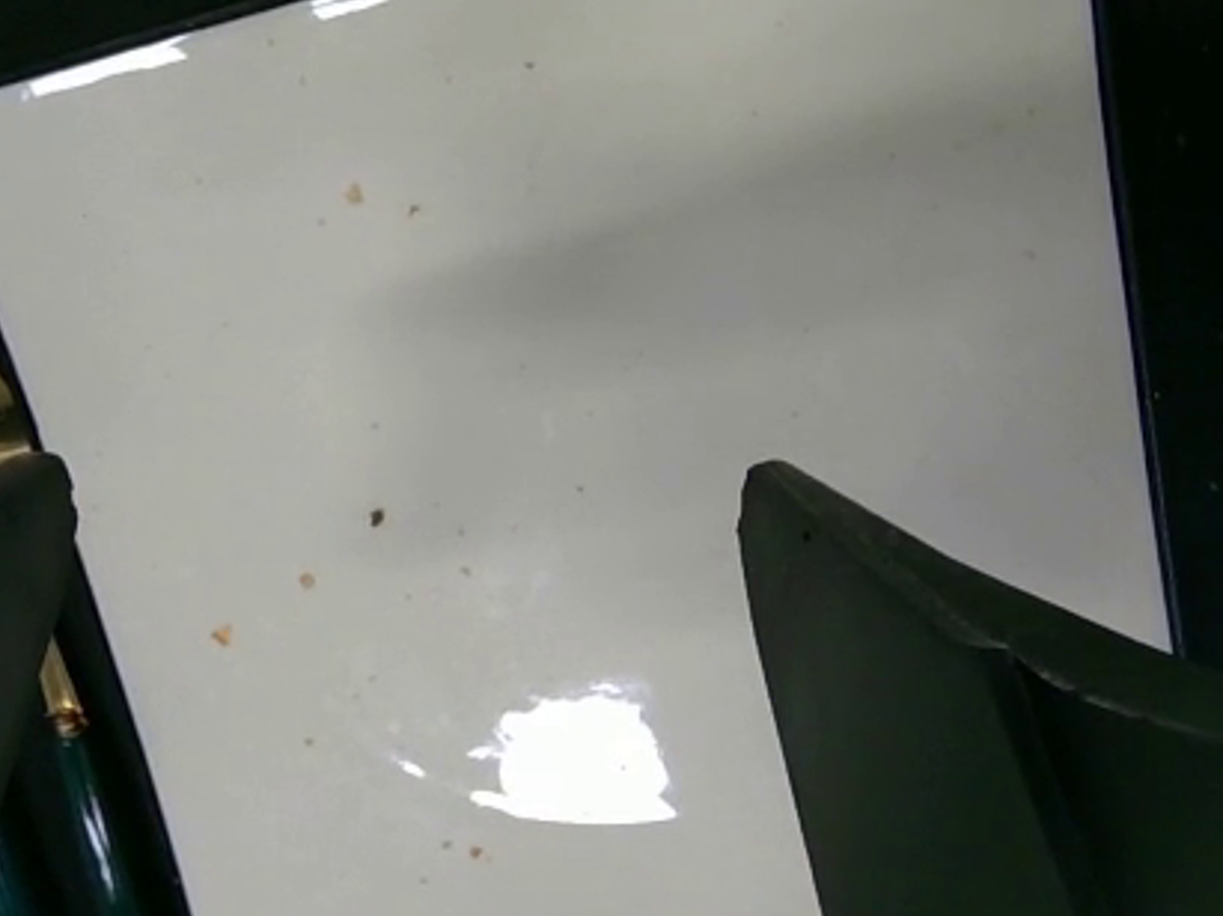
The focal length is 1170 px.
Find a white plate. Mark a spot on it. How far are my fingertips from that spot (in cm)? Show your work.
Where the fingertips would meet: pixel (400, 487), depth ≈ 14.9 cm
White plate: pixel (599, 316), depth ≈ 22.4 cm
Ahead = object depth - fingertip depth = 22.4 - 14.9 = 7.5 cm
Right of the fingertips ≈ 3.5 cm
Down from the fingertips ≈ -2.3 cm
Straight-line distance = sqrt(ahead^2 + right^2 + down^2) = sqrt(7.5^2 + 3.5^2 + (-2.3)^2) = 8.6 cm
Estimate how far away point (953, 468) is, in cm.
21.9
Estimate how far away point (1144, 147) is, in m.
0.208
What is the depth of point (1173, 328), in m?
0.214
